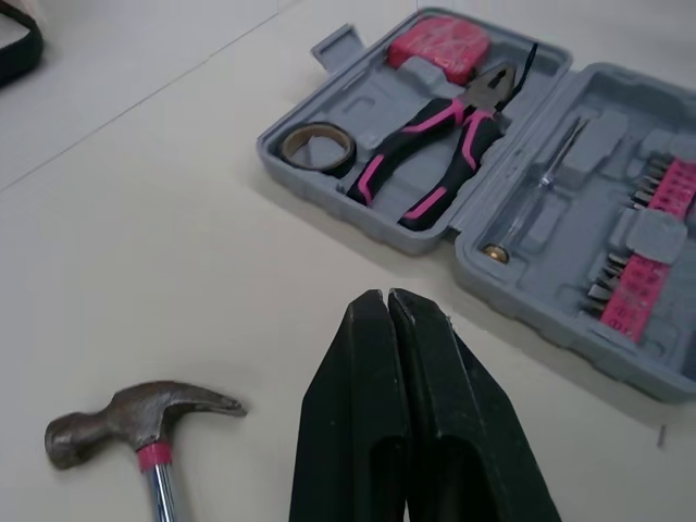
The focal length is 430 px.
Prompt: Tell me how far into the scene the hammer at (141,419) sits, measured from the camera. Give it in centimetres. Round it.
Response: About 17 cm.

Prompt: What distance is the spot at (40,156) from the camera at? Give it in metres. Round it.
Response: About 0.28 m.

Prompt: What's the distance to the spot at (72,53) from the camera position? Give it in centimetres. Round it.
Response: About 34 cm.

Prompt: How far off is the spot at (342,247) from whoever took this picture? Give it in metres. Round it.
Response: About 0.23 m.

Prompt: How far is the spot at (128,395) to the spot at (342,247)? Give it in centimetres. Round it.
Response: About 12 cm.

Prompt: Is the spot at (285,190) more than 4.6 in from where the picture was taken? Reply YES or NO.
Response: YES.

